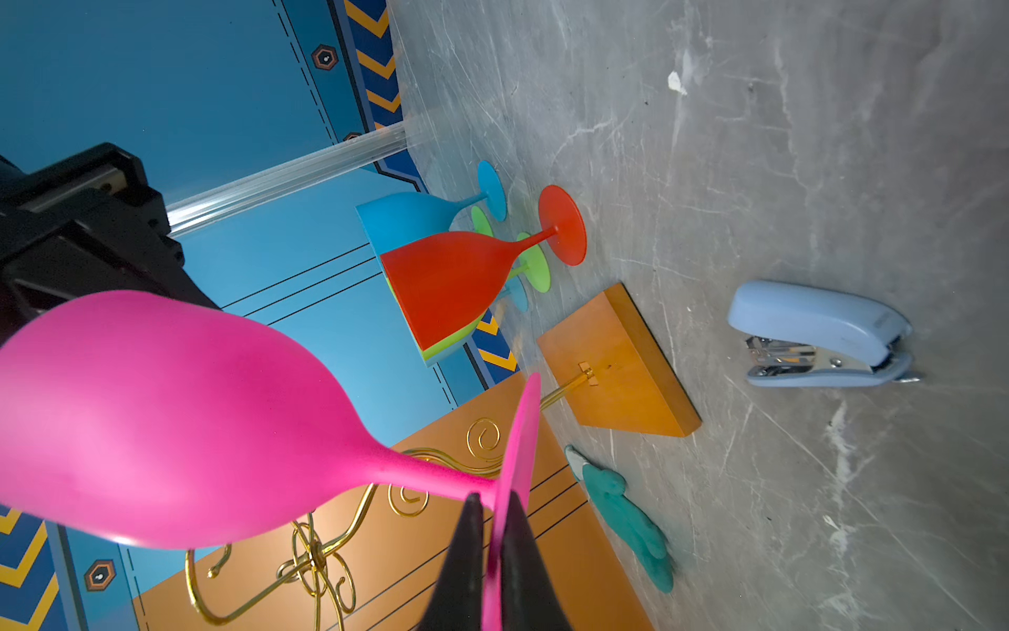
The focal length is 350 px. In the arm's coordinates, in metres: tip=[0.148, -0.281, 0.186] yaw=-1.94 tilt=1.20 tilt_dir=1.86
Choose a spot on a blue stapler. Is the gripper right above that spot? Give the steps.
Blue stapler: pixel (846, 332)
Where the gripper would land: (901, 262)
Offset right in the picture ≈ 0.011 m (as if seen from straight overhead; perspective puts the point's pixel left of the landing spot)
Offset up in the picture ≈ -0.017 m
Picture right, in the arm's axes = (cos(yaw), sin(yaw)) = (cos(-1.94), sin(-1.94)) = (-0.361, -0.933)
Picture up, in the arm's axes = (-sin(yaw), cos(yaw)) = (0.933, -0.361)
Move = offset right * picture right + offset up * picture up = 0.011 * (-0.361, -0.933) + (-0.017) * (0.933, -0.361) = (-0.020, -0.004) m
New position = tip + move = (0.148, -0.281) + (-0.020, -0.004) = (0.128, -0.285) m
Distance to move = sqrt((-0.020)^2 + (-0.004)^2) = 0.02040 m
Lined up (within 0.02 m)? 0.02040 >= 0.02, so no
